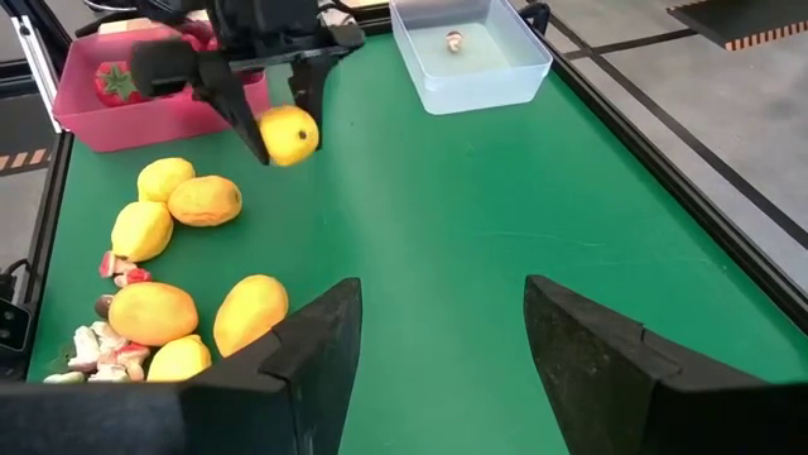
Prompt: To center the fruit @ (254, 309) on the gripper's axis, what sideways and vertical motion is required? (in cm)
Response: left 14.4, down 14.5

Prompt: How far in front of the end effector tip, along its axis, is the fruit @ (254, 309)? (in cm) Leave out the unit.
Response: 22.7

